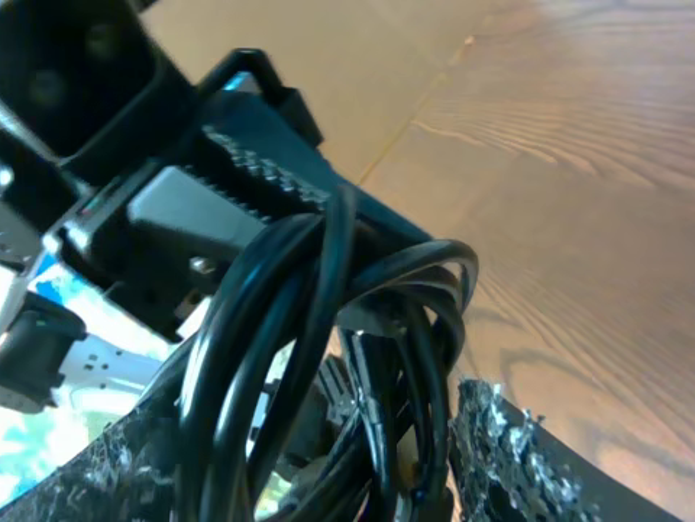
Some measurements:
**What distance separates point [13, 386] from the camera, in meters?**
0.377

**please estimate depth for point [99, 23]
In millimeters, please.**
109

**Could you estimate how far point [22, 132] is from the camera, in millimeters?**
111

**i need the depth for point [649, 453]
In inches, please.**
14.1

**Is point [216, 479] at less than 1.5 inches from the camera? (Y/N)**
N

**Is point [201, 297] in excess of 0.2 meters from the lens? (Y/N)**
N

